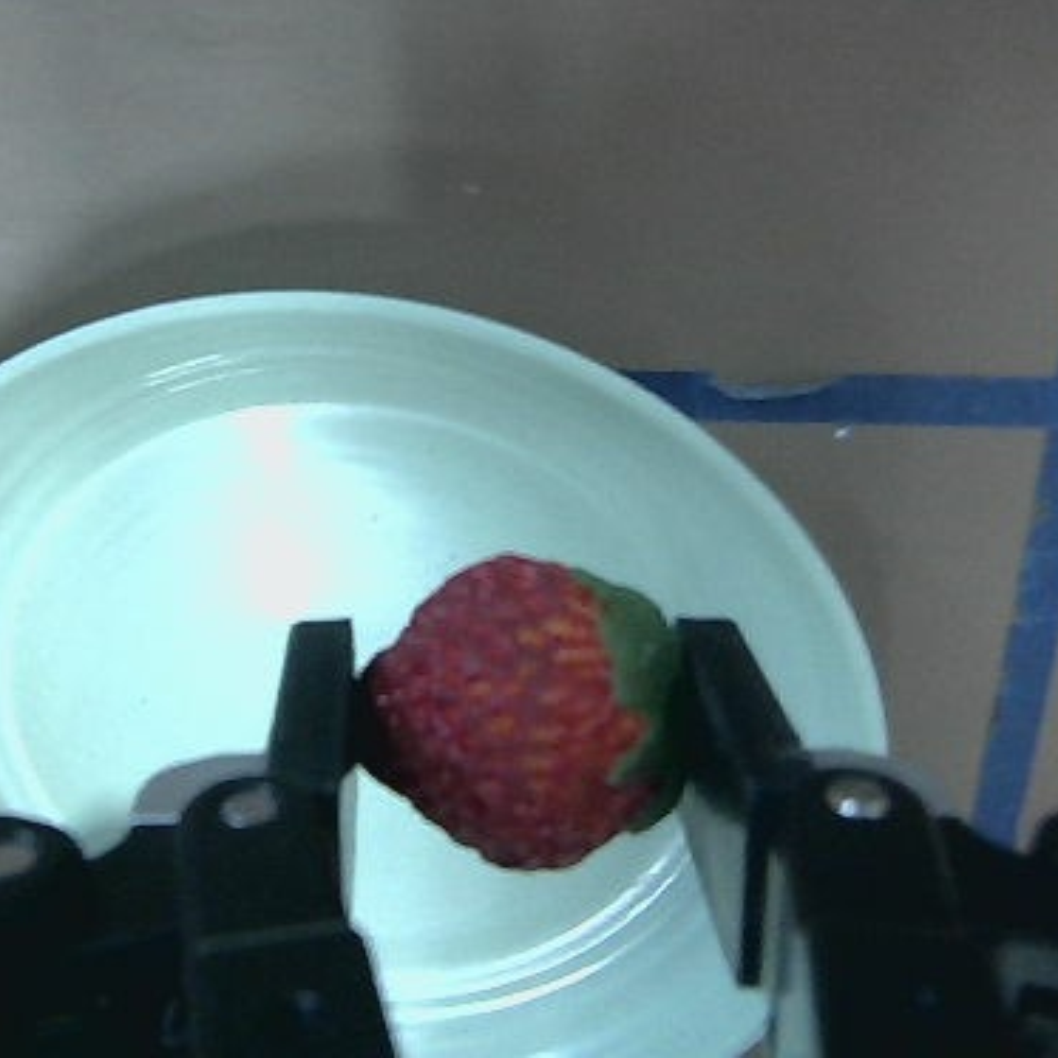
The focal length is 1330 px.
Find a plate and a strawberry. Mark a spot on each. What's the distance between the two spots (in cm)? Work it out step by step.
Plate: at (63, 588), depth ≈ 24.8 cm
Strawberry: at (517, 702), depth ≈ 13.9 cm
Gap across the image ≈ 7.7 cm
Depth gap = 24.8 - 13.9 = 10.9 cm
Straight-line distance = sqrt(gap across the image^2 + depth gap^2) = sqrt(7.7^2 + 10.9^2) = 13.3 cm
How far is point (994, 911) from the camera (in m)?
0.10
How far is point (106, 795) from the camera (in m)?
0.27
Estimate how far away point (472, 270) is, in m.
0.23
